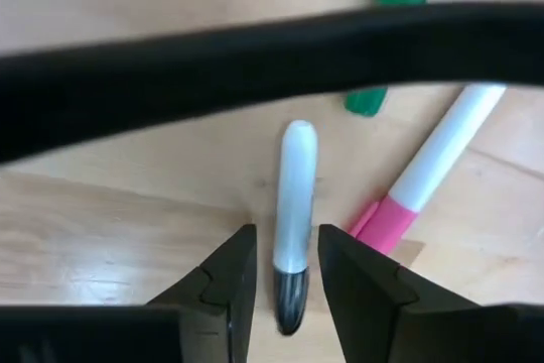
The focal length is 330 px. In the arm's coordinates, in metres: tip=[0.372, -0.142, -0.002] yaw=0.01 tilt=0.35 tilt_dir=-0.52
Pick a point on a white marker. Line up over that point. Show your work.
White marker: at (293, 218)
Spot straight below the gripper: (291, 241)
Offset right in the image ≈ 0.000 m
Offset up in the image ≈ 0.009 m
Image right, in the arm's axes = (cos(yaw), sin(yaw)) = (cos(0.01), sin(0.01)) = (1.000, 0.010)
Image up, in the arm's axes = (-sin(yaw), cos(yaw)) = (-0.010, 1.000)
Move = offset right × image right + offset up × image up = 0.000 × (1.000, 0.010) + 0.009 × (-0.010, 1.000) = (0.000, 0.009) m
New position = tip + move = (0.372, -0.142) + (0.000, 0.009) = (0.372, -0.133) m
Length of the move = √(0.000² + 0.009²) = 0.009 m
Lined up before the move (within 0.02 m)? 0.009 < 0.02, so yes
